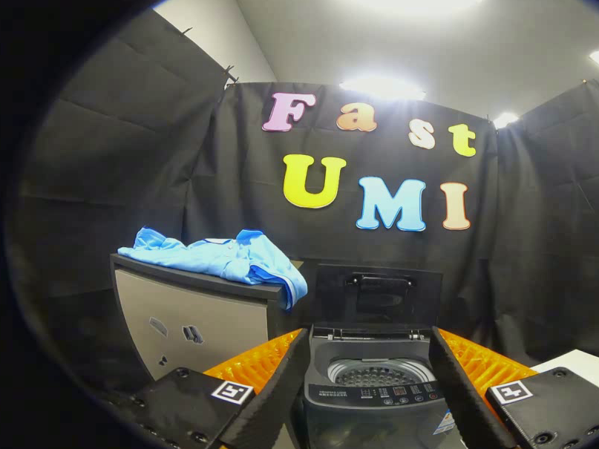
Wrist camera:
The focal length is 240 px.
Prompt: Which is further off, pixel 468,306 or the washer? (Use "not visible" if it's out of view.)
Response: pixel 468,306

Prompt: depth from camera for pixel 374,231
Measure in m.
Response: 1.153

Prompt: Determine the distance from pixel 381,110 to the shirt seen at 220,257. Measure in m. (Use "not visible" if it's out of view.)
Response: 1.307

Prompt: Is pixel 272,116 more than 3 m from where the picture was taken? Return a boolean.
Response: false

